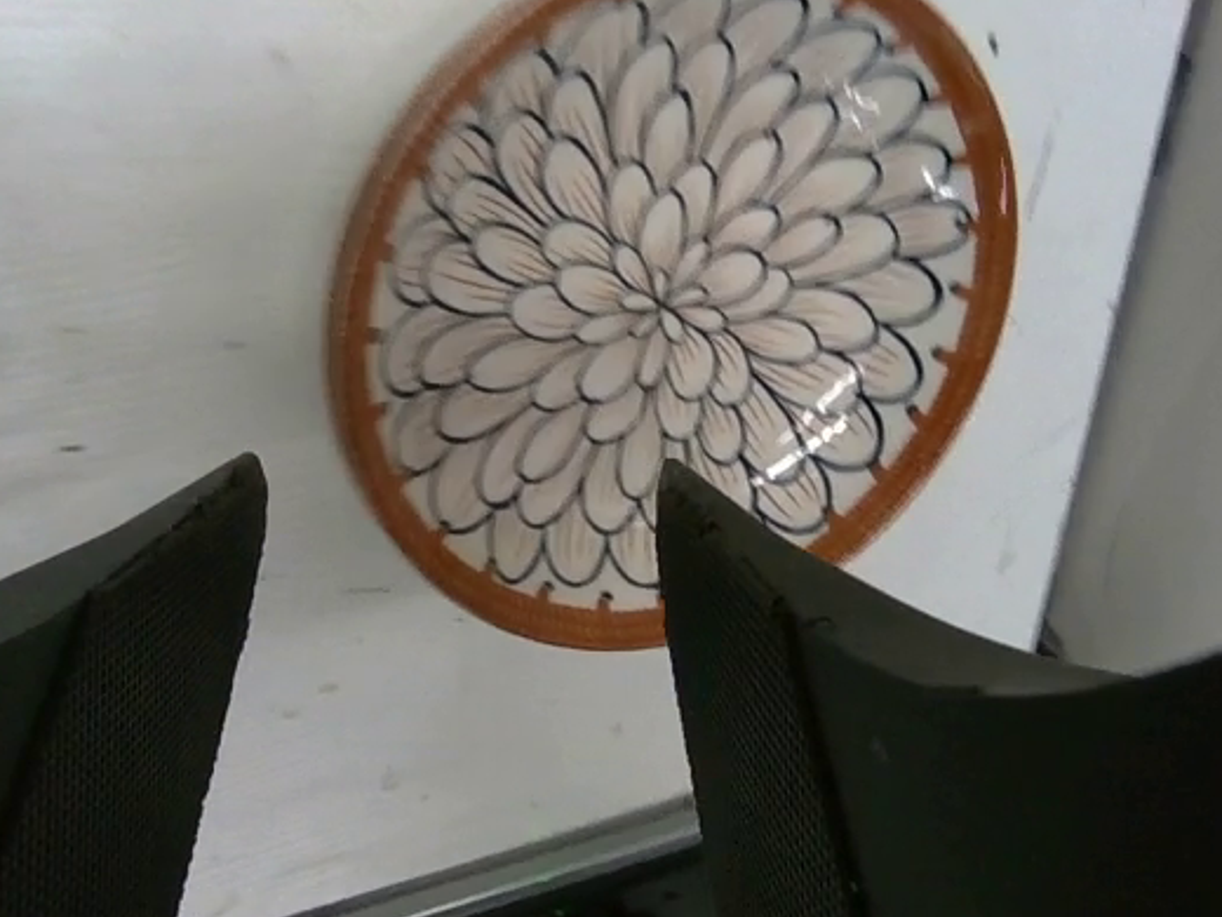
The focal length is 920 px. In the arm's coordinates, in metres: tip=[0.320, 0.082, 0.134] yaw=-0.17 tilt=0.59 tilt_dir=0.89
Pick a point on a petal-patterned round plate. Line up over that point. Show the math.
Petal-patterned round plate: pixel (687, 217)
Spot straight below the gripper: (353, 305)
Offset right in the picture ≈ 0.102 m
Offset up in the picture ≈ 0.013 m
Picture right, in the arm's axes = (cos(yaw), sin(yaw)) = (cos(-0.17), sin(-0.17)) = (0.986, -0.169)
Picture up, in the arm's axes = (-sin(yaw), cos(yaw)) = (0.169, 0.986)
Move = offset right · picture right + offset up · picture up = 0.102 · (0.986, -0.169) + 0.013 · (0.169, 0.986) = (0.103, -0.004) m
Target = tip + move = (0.320, 0.082) + (0.103, -0.004) = (0.423, 0.078) m
Distance to move = √(0.103² + (-0.004)²) = 0.103 m
Already lined up (within 0.02 m)? 0.103 ≥ 0.02, so no
